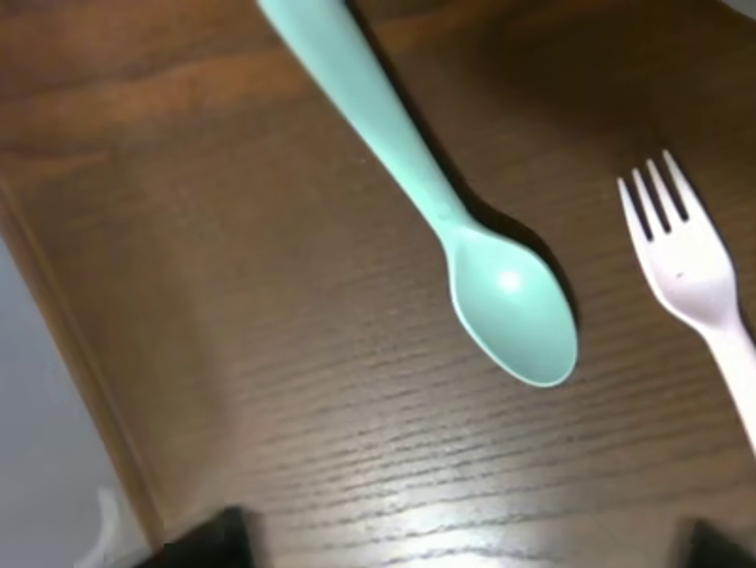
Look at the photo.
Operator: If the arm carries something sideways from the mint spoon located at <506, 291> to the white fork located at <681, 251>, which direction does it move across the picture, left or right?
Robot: right
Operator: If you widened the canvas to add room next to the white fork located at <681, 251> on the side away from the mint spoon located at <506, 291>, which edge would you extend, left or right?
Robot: right
